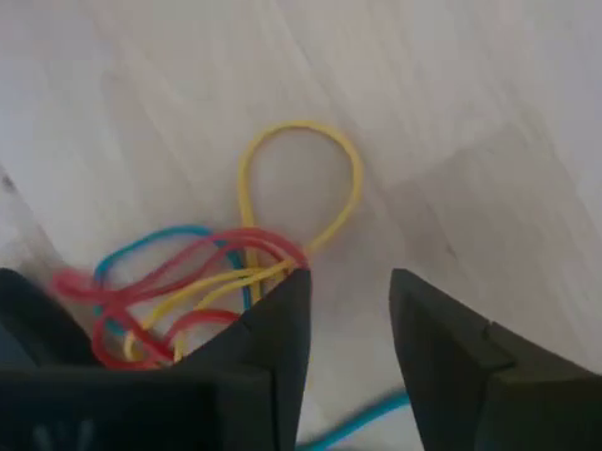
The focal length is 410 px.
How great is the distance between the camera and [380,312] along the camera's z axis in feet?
0.40

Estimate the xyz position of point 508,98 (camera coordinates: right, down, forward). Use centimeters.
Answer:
(5.6, -3.4, 10.7)

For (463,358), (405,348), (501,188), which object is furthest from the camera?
(501,188)

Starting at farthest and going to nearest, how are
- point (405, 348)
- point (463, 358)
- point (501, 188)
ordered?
point (501, 188) > point (405, 348) > point (463, 358)

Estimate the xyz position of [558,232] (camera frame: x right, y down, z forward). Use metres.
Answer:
(0.072, 0.002, 0.112)

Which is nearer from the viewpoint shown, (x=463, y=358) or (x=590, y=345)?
(x=463, y=358)

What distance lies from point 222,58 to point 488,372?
100mm

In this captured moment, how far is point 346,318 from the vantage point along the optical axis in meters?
0.12

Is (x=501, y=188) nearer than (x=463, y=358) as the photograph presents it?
No

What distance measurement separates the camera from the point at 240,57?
0.11 metres

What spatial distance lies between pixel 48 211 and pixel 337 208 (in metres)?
0.09

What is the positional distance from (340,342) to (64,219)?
92 mm

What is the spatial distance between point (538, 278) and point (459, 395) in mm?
66

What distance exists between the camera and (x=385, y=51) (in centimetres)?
10.8

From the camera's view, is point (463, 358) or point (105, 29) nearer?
point (463, 358)

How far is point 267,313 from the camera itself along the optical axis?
0.08 meters

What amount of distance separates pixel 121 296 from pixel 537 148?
129 mm

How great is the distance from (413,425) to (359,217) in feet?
0.22

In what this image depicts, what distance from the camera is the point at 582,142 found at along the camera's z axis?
0.11 metres

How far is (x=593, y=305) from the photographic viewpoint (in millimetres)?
114

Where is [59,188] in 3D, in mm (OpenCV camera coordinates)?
(-73, -11, 123)

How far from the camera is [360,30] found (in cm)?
10.8

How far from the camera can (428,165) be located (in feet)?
0.37
